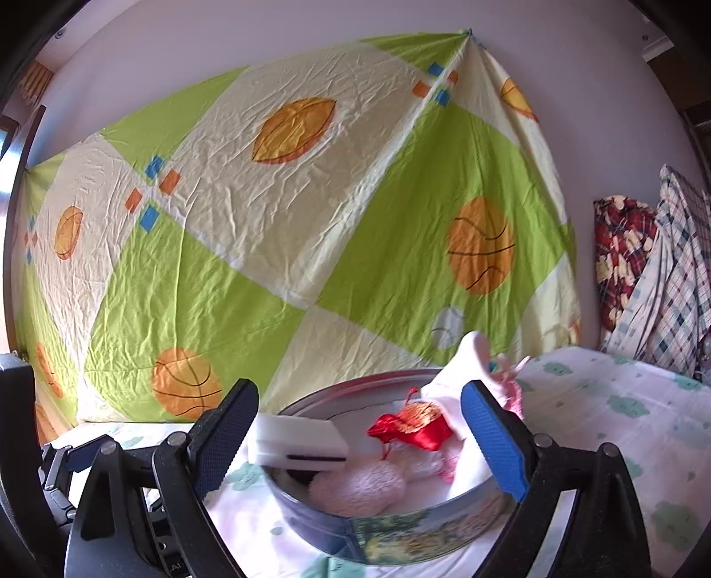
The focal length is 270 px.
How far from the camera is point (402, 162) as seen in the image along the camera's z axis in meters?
0.384

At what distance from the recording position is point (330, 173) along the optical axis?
15.01 inches

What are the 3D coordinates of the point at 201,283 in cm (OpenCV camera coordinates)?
(-24.3, -3.5, 37.3)

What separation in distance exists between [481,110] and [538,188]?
0.622ft

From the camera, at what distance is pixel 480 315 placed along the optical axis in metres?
0.432

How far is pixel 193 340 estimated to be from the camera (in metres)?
0.377

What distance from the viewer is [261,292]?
0.387 metres

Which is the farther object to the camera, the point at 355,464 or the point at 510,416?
the point at 355,464

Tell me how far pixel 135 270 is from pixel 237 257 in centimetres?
20.9

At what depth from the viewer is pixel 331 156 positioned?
1.237 ft

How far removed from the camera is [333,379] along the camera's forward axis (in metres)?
0.438

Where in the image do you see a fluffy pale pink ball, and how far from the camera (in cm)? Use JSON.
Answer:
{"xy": [360, 489], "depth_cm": 18.7}

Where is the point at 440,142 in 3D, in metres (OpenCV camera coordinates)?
(0.143, -0.285, 0.399)

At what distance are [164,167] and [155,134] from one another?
0.321 feet

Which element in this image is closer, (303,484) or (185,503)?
(185,503)

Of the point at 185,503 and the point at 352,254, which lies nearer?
the point at 185,503

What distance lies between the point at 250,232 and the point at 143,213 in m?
0.227

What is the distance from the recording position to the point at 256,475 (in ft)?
0.878
